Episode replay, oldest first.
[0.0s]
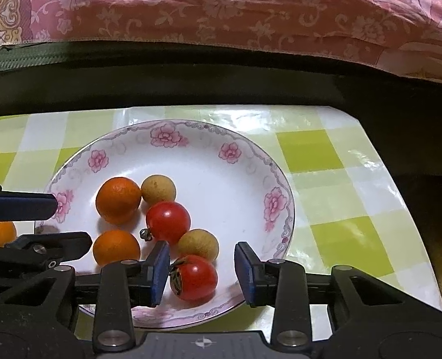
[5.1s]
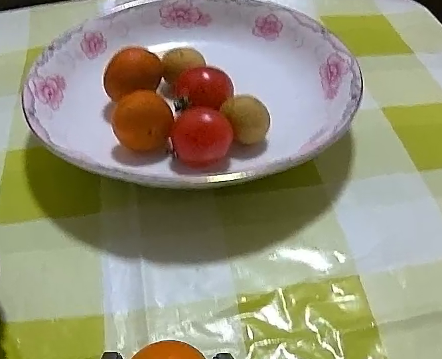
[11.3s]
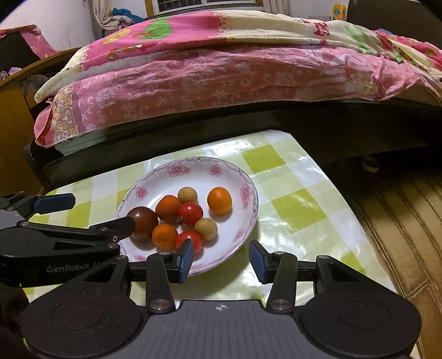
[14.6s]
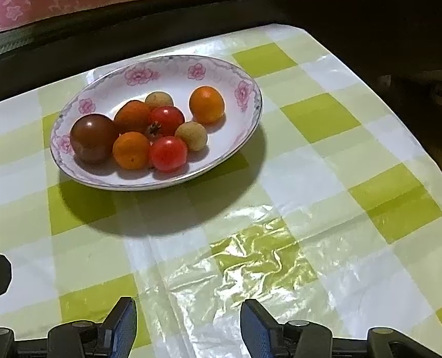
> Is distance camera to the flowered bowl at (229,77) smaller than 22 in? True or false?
True.
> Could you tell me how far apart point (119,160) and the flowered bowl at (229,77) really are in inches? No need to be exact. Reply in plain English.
The distance from point (119,160) to the flowered bowl at (229,77) is 5 in.
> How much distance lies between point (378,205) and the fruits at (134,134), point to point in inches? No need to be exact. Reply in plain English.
The actual distance between point (378,205) and the fruits at (134,134) is close to 8 in.
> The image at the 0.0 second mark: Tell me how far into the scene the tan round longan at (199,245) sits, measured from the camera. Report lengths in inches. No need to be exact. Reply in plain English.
The z-distance from the camera to the tan round longan at (199,245) is 7 in.
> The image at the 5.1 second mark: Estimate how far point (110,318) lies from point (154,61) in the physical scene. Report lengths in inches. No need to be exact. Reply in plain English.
The direct distance between point (154,61) and point (110,318) works out to 6 in.
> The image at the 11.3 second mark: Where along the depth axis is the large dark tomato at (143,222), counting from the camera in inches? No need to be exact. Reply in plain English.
The camera sees the large dark tomato at (143,222) at a depth of 9 in.
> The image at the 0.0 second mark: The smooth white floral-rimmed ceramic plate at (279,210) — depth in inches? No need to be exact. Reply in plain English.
By my estimate, the smooth white floral-rimmed ceramic plate at (279,210) is 8 in from the camera.
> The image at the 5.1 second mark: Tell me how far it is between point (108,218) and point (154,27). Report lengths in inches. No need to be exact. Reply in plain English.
In the real scene, point (108,218) and point (154,27) are separated by 6 in, point to point.
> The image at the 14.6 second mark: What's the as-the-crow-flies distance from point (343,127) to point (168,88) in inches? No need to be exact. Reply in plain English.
Measured in 3D, the distance from point (343,127) to point (168,88) is 7 in.
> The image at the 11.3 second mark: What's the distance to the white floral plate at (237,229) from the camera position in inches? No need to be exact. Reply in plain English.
In camera coordinates, the white floral plate at (237,229) has a depth of 9 in.
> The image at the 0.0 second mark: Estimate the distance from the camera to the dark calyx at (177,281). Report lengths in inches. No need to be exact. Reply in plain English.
The depth of the dark calyx at (177,281) is 6 in.
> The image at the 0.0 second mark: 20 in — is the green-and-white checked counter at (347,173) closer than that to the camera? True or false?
True.
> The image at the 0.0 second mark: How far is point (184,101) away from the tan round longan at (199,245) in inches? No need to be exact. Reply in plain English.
The straight-line distance between point (184,101) and the tan round longan at (199,245) is 8 in.
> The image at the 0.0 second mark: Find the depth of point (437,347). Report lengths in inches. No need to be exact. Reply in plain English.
The camera is separated from point (437,347) by 2 in.
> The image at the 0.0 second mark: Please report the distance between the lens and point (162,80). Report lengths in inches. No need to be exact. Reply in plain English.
The distance from the camera to point (162,80) is 12 in.
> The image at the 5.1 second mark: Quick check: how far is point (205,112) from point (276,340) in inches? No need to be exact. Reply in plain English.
The real-world distance between point (205,112) and point (276,340) is approximately 4 in.
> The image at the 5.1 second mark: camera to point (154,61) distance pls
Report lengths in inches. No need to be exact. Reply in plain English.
The photo places point (154,61) at a depth of 10 in.
